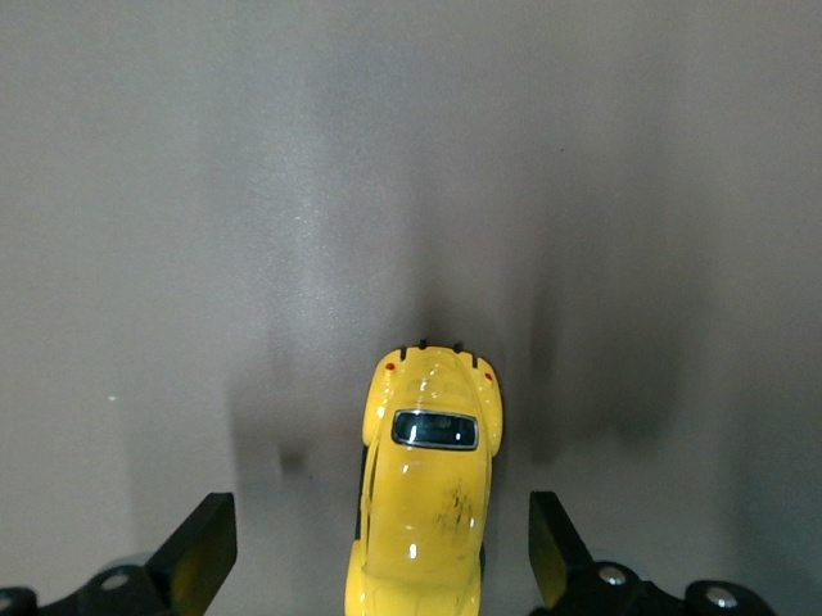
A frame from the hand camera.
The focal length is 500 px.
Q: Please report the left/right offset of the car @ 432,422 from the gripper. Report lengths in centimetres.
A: Roughly 1.5 centimetres right.
